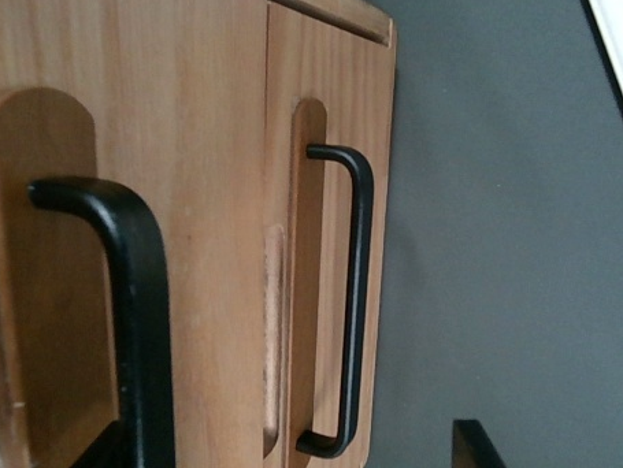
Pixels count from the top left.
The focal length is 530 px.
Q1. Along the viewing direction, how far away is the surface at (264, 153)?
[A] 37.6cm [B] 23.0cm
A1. B

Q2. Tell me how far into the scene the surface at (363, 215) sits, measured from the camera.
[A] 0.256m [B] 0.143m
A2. A

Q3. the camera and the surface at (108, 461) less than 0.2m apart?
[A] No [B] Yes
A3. B

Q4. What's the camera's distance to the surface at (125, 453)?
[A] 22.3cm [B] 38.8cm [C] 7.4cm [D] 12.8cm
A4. D

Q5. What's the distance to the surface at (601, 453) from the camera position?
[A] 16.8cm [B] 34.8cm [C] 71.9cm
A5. B

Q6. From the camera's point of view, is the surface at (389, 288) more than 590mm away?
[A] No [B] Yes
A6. A

